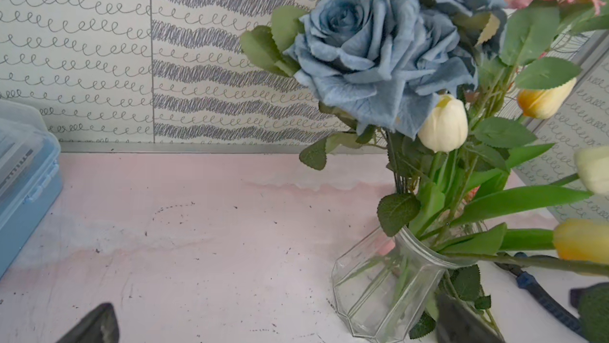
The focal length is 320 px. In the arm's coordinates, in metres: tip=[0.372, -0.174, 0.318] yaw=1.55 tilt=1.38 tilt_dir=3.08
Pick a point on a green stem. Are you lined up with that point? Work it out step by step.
Green stem: pixel (604, 270)
Going straight down, the gripper lands: below the image
Offset right in the image ≈ 0.153 m
Offset up in the image ≈ 0.037 m
Image right, in the arm's axes = (cos(yaw), sin(yaw)) = (cos(1.55), sin(1.55)) = (0.021, 1.000)
Image up, in the arm's axes = (-sin(yaw), cos(yaw)) = (-1.000, 0.021)
Move = offset right × image right + offset up × image up = 0.153 × (0.021, 1.000) + 0.037 × (-1.000, 0.021) = (-0.034, 0.154) m
New position = tip + move = (0.372, -0.174) + (-0.034, 0.154) = (0.338, -0.020) m
Distance to move = √((-0.034)² + 0.154²) = 0.158 m
Lined up (within 0.02 m)? 0.158 ≥ 0.02, so no
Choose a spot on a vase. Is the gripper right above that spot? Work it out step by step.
Vase: pixel (388, 272)
Going straight down, the gripper lands: below the image
Offset right in the image ≈ 0.162 m
Offset up in the image ≈ 0.143 m
Image right, in the arm's axes = (cos(yaw), sin(yaw)) = (cos(1.55), sin(1.55)) = (0.021, 1.000)
Image up, in the arm's axes = (-sin(yaw), cos(yaw)) = (-1.000, 0.021)
Move = offset right × image right + offset up × image up = 0.162 × (0.021, 1.000) + 0.143 × (-1.000, 0.021) = (-0.140, 0.165) m
New position = tip + move = (0.372, -0.174) + (-0.140, 0.165) = (0.232, -0.009) m
Distance to move = √((-0.140)² + 0.165²) = 0.216 m
Lined up (within 0.02 m)? 0.216 ≥ 0.02, so no
